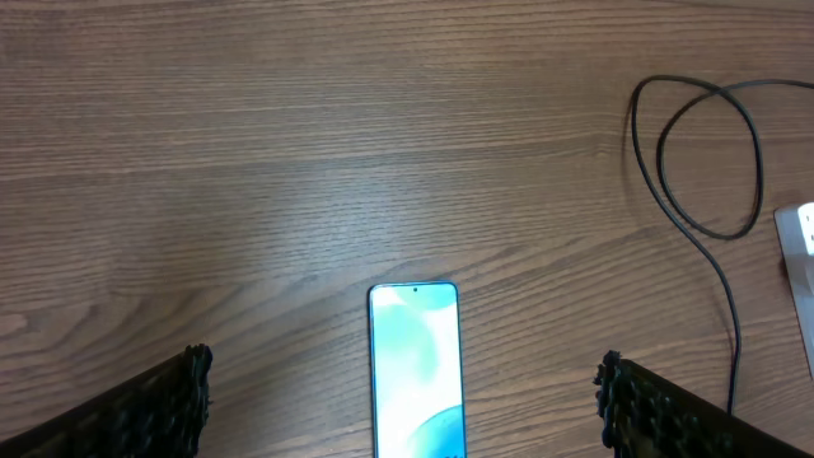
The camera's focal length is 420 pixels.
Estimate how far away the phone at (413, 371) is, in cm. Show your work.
Real span ≈ 7.5 cm
Opposite edges: (371, 373), (461, 369)
Span in pixels = √((461 − 371)² + (373 − 369)²) = 90 px
Distance = focal length × real span ÷ span in pixels = 420 × 7.5 ÷ 90 = 35.0 cm
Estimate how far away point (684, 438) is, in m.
0.068
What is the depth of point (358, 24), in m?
0.358
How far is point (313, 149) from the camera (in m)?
0.334
